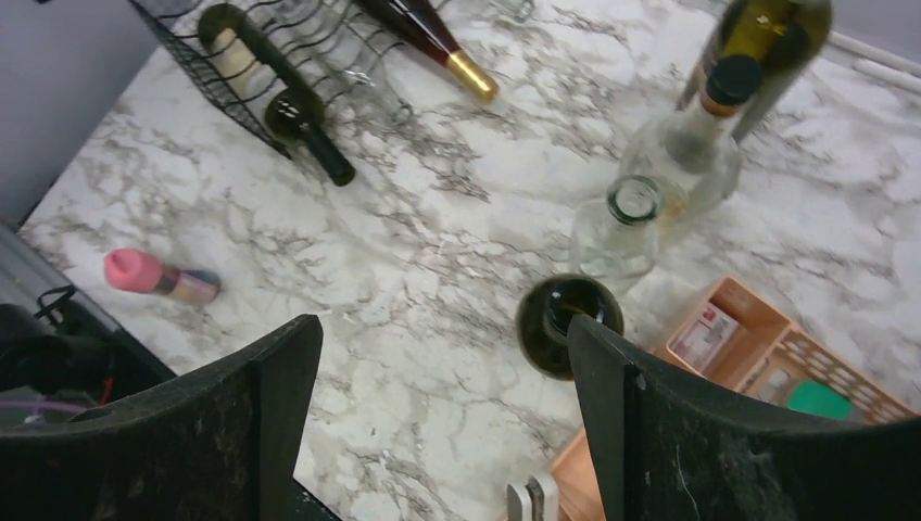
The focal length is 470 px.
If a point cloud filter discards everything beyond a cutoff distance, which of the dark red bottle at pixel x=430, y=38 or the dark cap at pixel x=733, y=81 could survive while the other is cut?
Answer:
the dark cap
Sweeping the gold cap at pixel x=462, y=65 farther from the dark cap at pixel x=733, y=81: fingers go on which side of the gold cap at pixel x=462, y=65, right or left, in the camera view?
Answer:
right
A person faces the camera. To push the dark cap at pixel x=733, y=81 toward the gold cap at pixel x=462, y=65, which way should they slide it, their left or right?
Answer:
right
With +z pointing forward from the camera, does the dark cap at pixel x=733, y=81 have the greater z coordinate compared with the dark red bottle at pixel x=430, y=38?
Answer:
no
